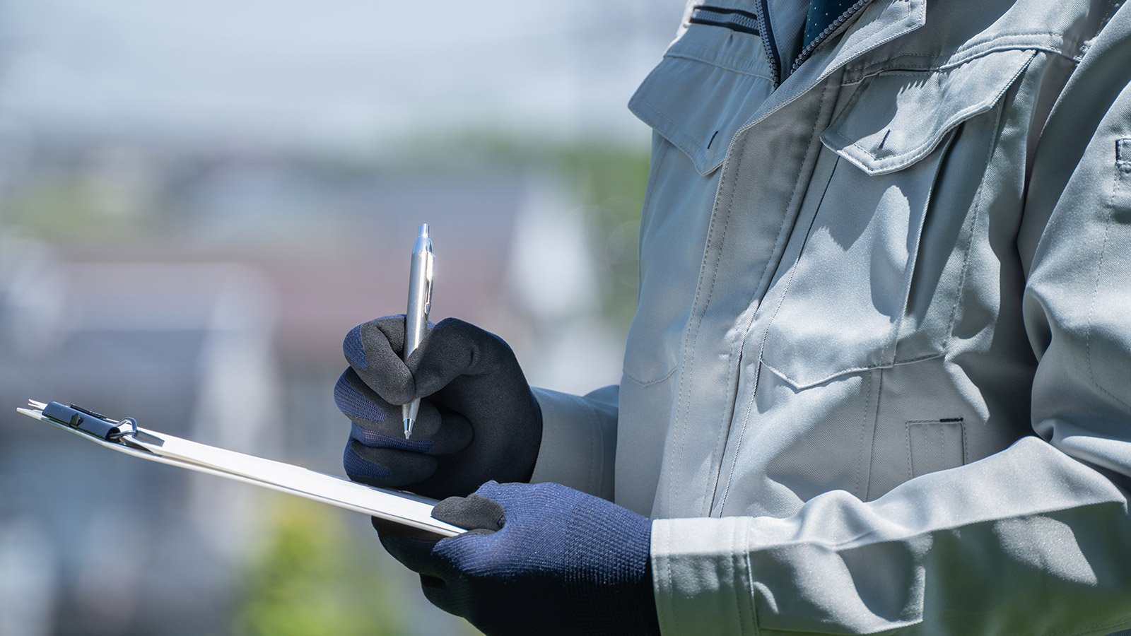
Input: How long do you think the silver ballpoint pen @ (x=416, y=311) is?
Output: 0.14 metres
Input: In this picture, how far from the camera is the silver ballpoint pen @ (x=416, y=311)?
Output: 1.02 metres
